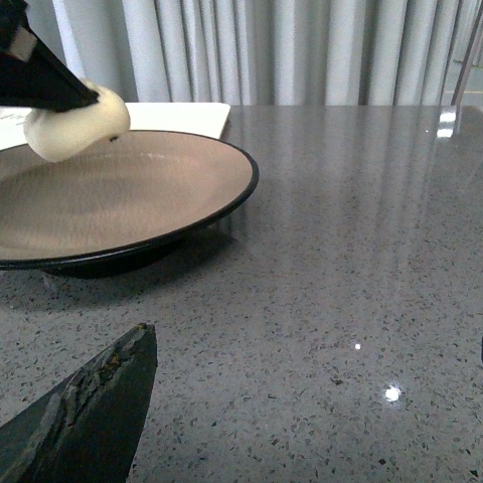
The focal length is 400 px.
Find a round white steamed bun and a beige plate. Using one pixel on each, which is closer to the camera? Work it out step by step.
Round white steamed bun: at (57, 136), depth ≈ 28.0 cm
Beige plate: at (127, 196), depth ≈ 32.4 cm
Compare the depths: 28.0 < 32.4
Closer to the camera: round white steamed bun
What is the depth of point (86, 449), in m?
0.070
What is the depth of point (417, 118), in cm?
63.9
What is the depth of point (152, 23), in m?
0.644
